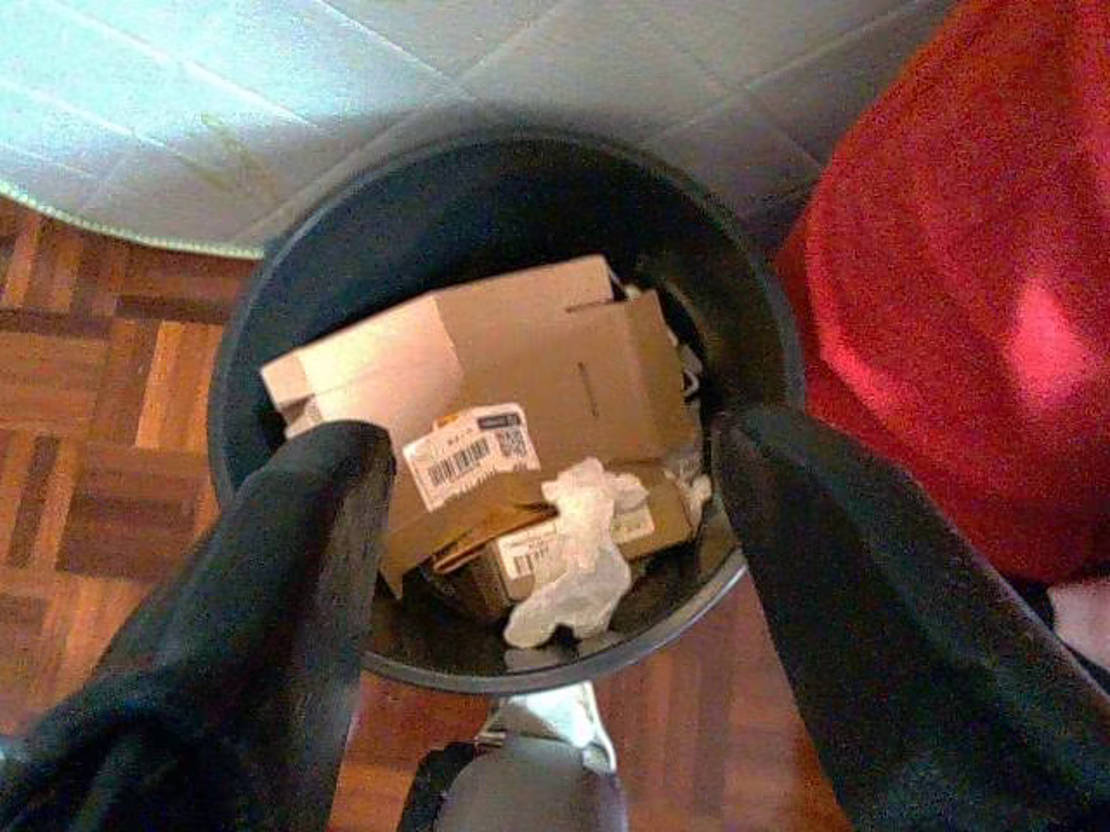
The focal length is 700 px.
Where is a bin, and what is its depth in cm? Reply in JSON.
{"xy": [280, 295], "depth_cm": 40.3}
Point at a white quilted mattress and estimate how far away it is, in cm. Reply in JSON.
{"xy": [349, 89], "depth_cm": 38.3}
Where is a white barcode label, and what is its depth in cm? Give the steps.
Position in the image: (470, 455)
Opposite edges: (411, 475), (527, 429)
Apparent size = √((527 − 411)² + (475 − 429)²) = 125 px
Real size ≈ 7.8 cm
Depth = focal length × real size / apparent size = 700 × 7.8 / 125 = 43.7 cm
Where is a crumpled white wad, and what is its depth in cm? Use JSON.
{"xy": [573, 546], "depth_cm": 40.6}
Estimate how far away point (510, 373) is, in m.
0.447
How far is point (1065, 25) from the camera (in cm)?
17.8
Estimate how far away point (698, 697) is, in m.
0.587
